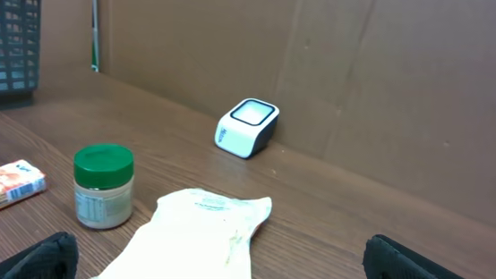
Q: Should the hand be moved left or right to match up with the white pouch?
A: Left.
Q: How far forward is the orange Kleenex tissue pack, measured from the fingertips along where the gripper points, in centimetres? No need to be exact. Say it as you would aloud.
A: Twenty-three centimetres.
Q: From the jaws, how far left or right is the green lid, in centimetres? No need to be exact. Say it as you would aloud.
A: Left: fourteen centimetres.
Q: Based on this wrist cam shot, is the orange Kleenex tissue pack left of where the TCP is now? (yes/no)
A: Yes.
